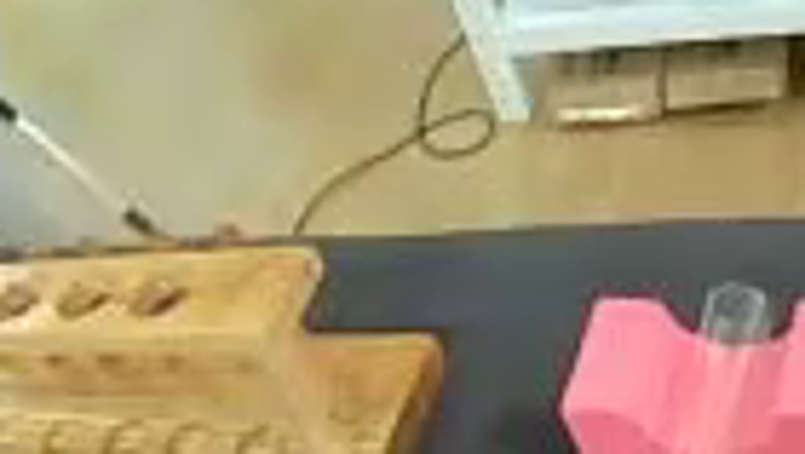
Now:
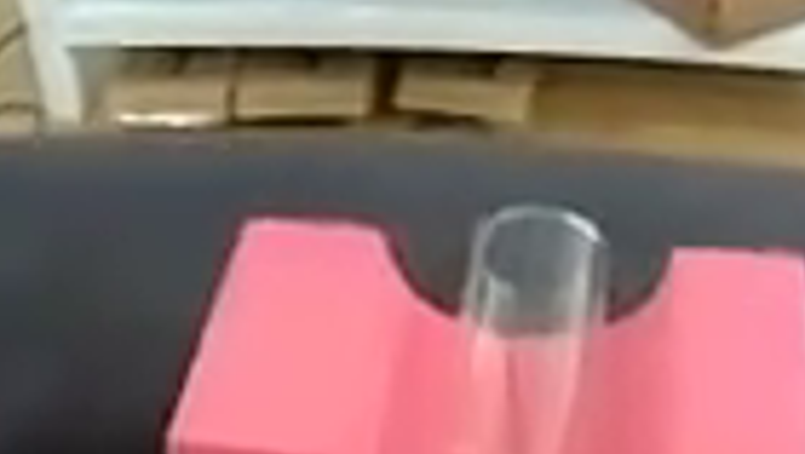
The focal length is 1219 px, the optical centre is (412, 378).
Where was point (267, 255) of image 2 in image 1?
[607, 317]
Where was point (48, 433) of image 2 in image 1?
[510, 407]
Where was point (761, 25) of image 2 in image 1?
out of view
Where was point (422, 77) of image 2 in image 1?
out of view
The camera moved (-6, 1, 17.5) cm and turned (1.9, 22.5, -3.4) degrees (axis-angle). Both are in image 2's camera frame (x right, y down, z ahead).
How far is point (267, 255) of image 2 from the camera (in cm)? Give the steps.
Same point in image 1: (607, 317)
Lens distortion: small
With the camera's turn undone = (607, 317) rotated by (-1.9, -22.5, 3.4) degrees = (124, 355)
Disparity in x = 124 - 267 = -143 px
Pixels from centre = 124 - 412 = -288 px
Depth = (focal length × move right - pixels from centre × move ahead) / disparity = (1219 × (-6) - (-288) × 17.5) / (-143) = (-7314 - (-5040)) / (-143) = -2274 / (-143) = 15.9 cm
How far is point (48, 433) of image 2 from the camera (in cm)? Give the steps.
Same point in image 1: (510, 407)
Lens distortion: too large to triangulate
Estimated depth ≈ 19.4 cm
